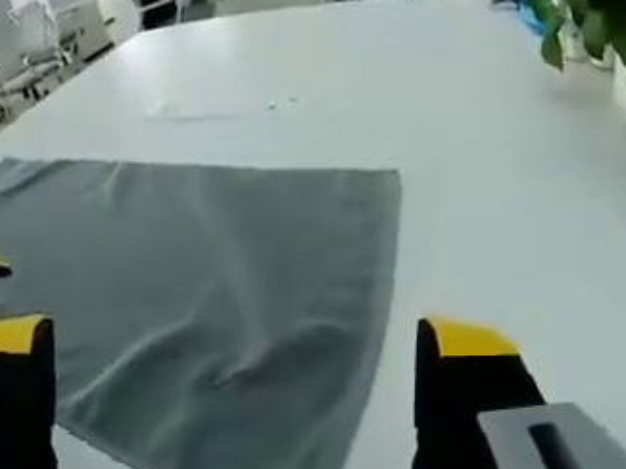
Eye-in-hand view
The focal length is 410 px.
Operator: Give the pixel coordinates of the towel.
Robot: (204, 293)
